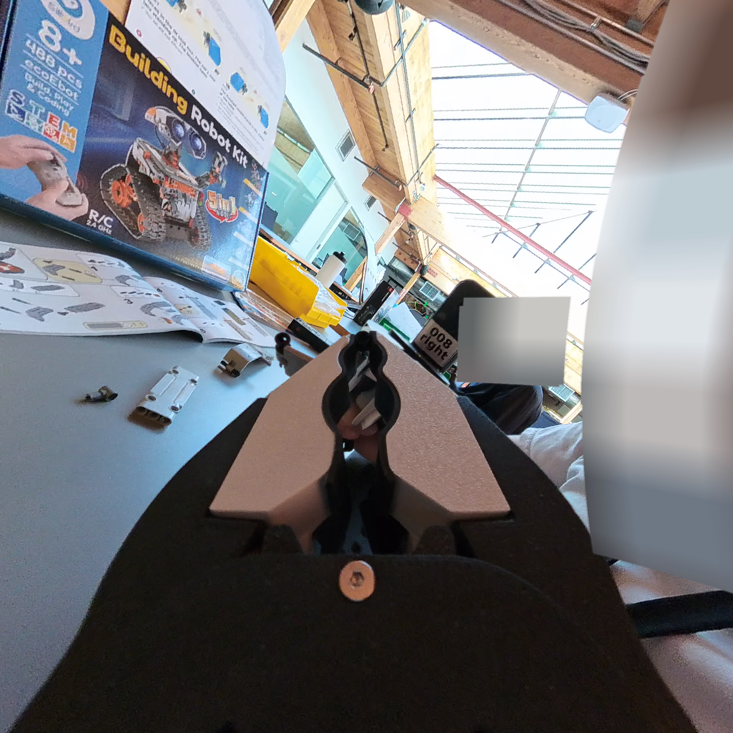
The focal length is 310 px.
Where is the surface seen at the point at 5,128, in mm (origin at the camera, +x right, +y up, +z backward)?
(-315, 208, -268)

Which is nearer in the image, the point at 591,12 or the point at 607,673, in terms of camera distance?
the point at 607,673

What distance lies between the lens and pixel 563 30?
6.633ft

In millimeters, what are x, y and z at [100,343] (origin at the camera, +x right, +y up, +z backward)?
(-209, 18, -242)

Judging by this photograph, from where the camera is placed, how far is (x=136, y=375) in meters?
0.238

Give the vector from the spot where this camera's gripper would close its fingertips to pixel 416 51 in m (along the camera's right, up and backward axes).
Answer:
(0.665, 4.154, -3.920)

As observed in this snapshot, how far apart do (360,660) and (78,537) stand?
158 millimetres

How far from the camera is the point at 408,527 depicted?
0.075 metres

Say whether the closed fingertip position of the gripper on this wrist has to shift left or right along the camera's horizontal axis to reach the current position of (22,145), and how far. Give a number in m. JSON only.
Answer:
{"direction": "left", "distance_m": 0.311}

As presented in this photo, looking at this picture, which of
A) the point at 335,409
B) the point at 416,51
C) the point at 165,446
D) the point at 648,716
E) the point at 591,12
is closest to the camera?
the point at 648,716

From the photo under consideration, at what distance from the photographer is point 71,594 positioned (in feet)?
0.385

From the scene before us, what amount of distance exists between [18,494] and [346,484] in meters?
0.197

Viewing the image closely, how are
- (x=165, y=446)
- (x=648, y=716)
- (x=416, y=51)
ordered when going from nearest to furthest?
(x=648, y=716), (x=165, y=446), (x=416, y=51)

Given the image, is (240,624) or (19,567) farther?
(19,567)

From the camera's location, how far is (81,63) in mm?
305

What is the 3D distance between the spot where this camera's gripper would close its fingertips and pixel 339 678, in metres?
0.125

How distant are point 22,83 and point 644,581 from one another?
609mm

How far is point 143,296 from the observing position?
31.3cm

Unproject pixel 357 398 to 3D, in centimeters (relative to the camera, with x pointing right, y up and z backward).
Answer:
(-0.7, -2.4, -23.6)

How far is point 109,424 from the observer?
0.188 metres

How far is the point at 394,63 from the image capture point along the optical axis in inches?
153.43

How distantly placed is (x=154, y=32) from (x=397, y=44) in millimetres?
4832

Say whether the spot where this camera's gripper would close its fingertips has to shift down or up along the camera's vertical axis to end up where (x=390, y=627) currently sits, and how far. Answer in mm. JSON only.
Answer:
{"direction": "down", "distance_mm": 52}

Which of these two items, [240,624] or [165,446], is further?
[165,446]

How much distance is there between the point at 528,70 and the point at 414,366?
10.920 feet

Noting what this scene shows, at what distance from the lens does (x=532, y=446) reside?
362mm
